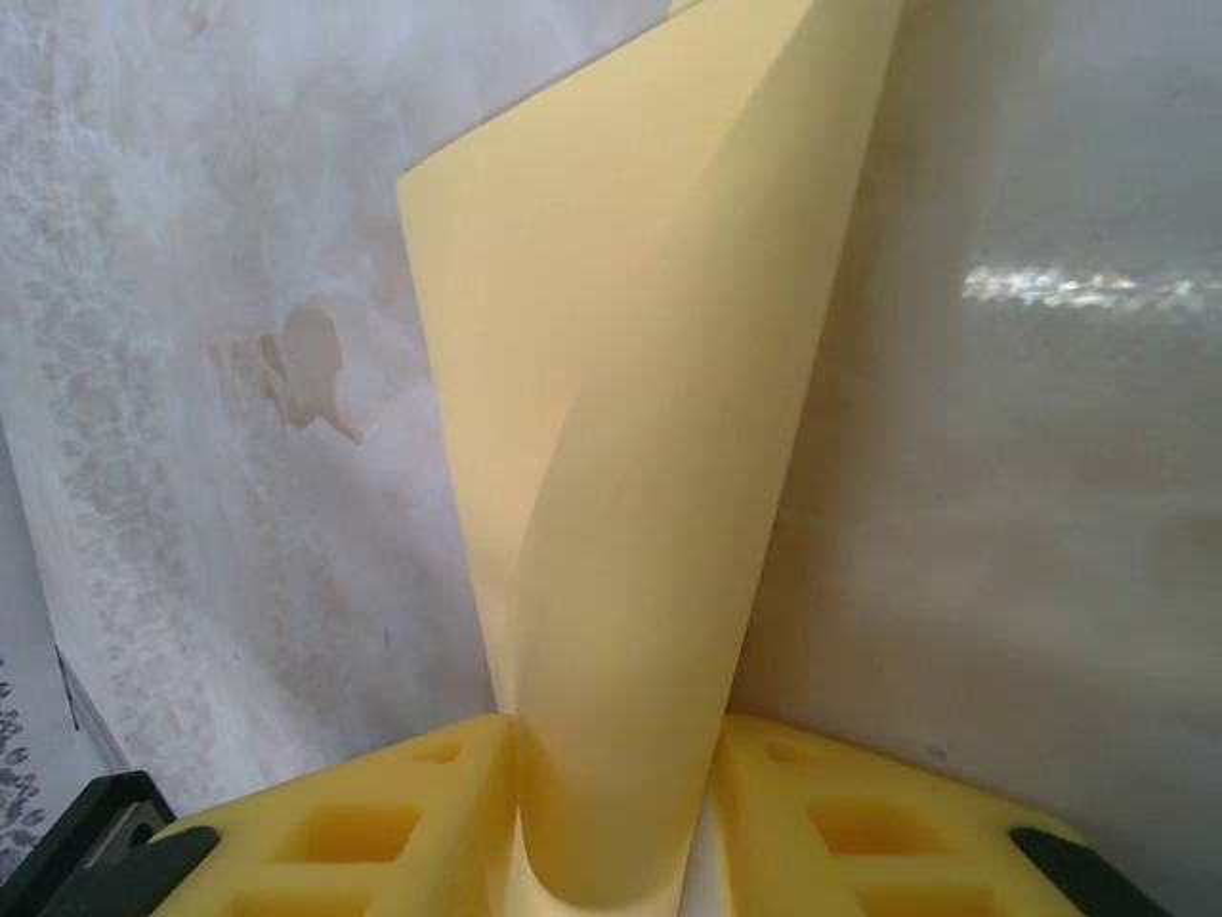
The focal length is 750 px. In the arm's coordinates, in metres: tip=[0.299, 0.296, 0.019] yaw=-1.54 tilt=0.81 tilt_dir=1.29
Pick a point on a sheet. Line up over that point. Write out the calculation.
Sheet: at (631, 478)
Spot straight below the gripper: (616, 750)
Gap right in the image ≈ 0.001 m
Gap up in the image ≈ 0.035 m
Image right, in the arm's axes = (cos(yaw), sin(yaw)) = (cos(-1.54), sin(-1.54)) = (0.031, -1.000)
Image up, in the arm's axes = (-sin(yaw), cos(yaw)) = (1.000, 0.031)
Move = gap right * image right + gap up * image up = 0.001 * (0.031, -1.000) + 0.035 * (1.000, 0.031) = (0.035, 0.000) m
Goal = tip + move = (0.299, 0.296) + (0.035, 0.000) = (0.334, 0.296) m
Distance to move = sqrt(0.035^2 + 0.000^2) = 0.035 m
Lined up before moving (within 0.02 m)? 0.035 >= 0.02, so no
